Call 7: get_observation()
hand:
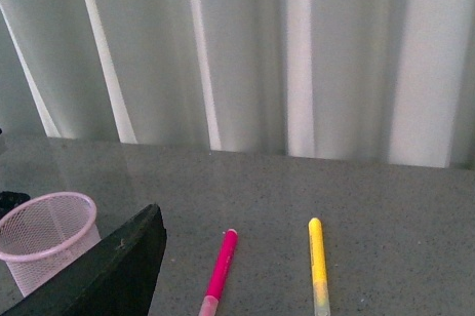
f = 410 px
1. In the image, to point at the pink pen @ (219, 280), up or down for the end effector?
down
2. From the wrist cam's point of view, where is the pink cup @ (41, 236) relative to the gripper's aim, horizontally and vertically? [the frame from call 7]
left 26.0 cm / down 22.9 cm
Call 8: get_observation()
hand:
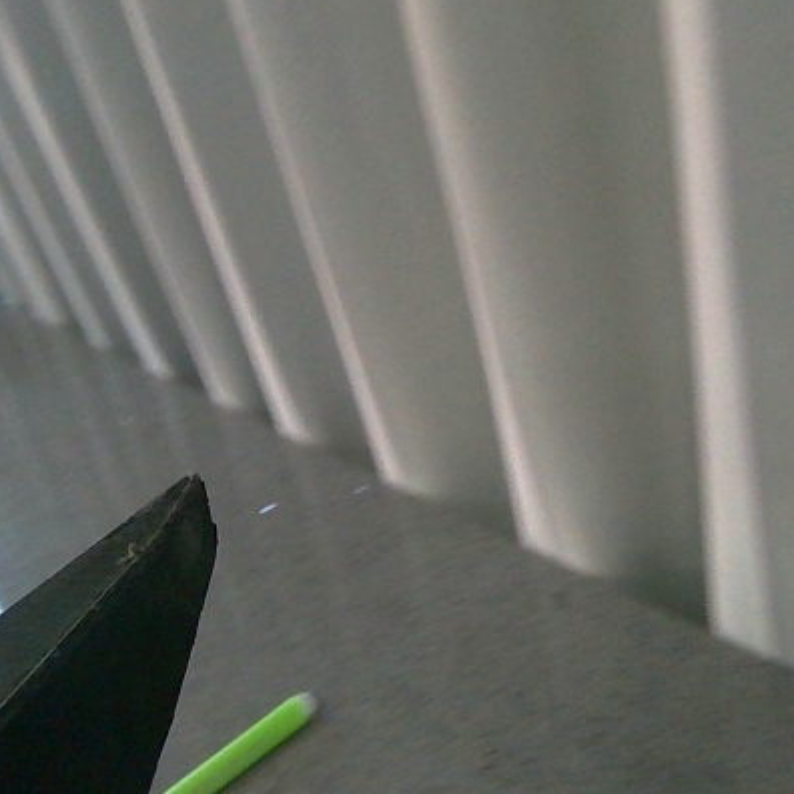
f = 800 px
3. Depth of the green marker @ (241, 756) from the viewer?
about 42.3 cm
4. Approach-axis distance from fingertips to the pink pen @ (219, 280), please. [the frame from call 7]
about 21.7 cm
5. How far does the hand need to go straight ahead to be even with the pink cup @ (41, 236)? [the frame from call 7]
about 22.0 cm
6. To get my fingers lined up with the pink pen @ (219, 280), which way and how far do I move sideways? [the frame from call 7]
left 8.6 cm
